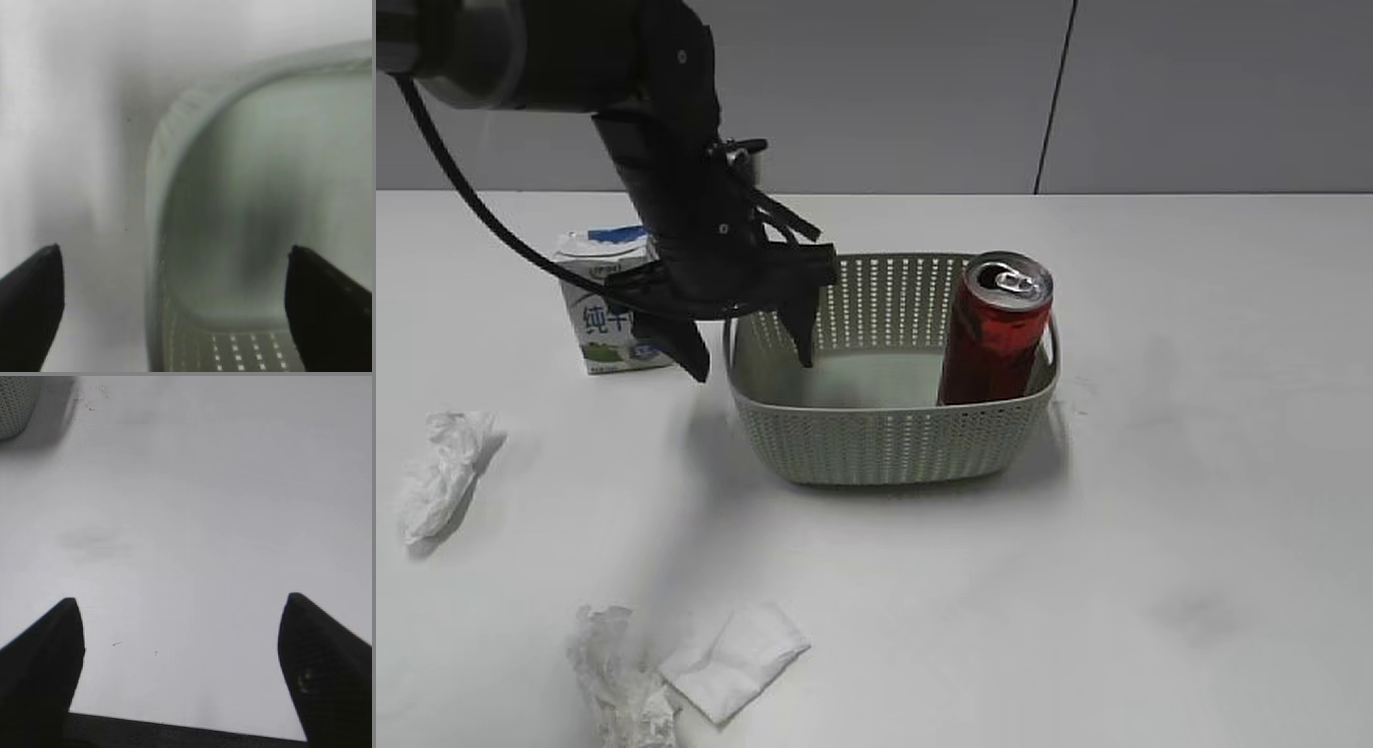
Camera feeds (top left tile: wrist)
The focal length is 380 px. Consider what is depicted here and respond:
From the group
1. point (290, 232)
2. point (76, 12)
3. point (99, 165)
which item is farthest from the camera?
point (290, 232)

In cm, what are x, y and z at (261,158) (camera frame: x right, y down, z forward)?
(3.3, -1.2, 16.9)

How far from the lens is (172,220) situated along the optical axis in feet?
0.56

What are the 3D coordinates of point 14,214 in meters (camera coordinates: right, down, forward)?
(-0.073, 0.012, 0.159)

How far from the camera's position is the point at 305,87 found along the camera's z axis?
16.3 centimetres

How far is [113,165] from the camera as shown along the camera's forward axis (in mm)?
162

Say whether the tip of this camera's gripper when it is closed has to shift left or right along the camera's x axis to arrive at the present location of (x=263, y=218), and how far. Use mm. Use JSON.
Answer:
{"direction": "right", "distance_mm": 40}

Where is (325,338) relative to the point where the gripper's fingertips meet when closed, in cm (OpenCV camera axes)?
(3.8, 1.0, -2.4)

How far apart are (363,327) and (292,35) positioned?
0.402ft

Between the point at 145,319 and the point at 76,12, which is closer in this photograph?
the point at 76,12

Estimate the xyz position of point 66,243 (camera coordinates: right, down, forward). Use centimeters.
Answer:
(-5.3, 2.5, 16.9)

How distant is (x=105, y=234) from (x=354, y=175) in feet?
0.38

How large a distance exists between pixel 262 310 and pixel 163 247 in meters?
0.06

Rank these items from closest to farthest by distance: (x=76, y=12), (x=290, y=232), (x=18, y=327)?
(x=18, y=327) < (x=76, y=12) < (x=290, y=232)

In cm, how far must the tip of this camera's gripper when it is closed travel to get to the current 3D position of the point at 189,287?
6.6

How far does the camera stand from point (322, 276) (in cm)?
9.9

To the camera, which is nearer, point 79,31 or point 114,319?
point 79,31

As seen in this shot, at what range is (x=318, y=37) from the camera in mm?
164

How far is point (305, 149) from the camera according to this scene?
0.17m

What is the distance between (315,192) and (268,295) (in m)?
0.06

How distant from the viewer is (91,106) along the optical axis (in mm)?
151

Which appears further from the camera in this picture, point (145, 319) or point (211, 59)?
point (145, 319)

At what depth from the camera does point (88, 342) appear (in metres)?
0.19

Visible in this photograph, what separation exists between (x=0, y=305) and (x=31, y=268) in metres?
0.02

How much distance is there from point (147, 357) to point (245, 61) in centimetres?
15.2

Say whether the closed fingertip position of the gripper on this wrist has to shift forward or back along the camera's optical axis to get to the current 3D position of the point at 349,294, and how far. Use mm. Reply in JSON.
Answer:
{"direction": "back", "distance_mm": 31}

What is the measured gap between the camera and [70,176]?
15.9 centimetres
